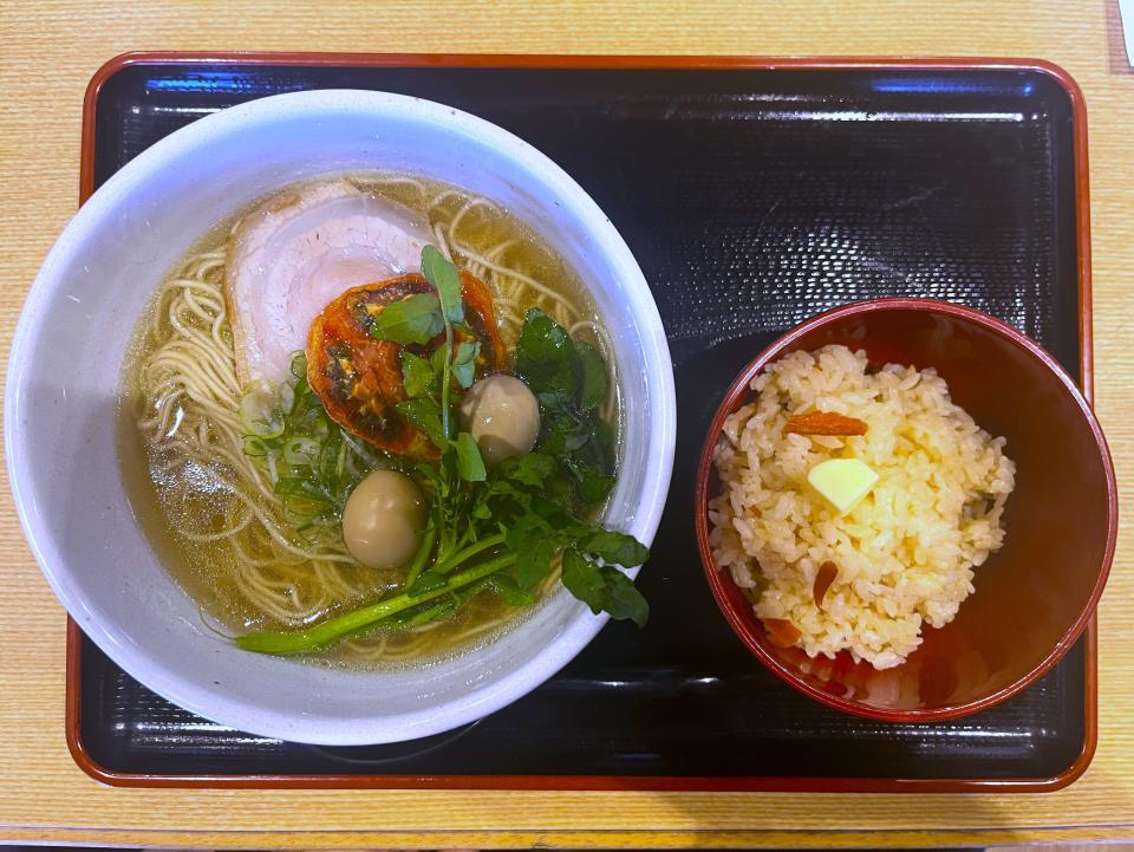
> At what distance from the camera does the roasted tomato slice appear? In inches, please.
13.4 inches
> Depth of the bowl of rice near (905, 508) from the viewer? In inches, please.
13.5 inches
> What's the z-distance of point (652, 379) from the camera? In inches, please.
11.9 inches
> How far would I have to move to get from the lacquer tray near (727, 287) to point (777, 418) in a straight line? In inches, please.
2.3 inches
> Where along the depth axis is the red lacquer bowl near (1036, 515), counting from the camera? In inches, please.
13.9 inches
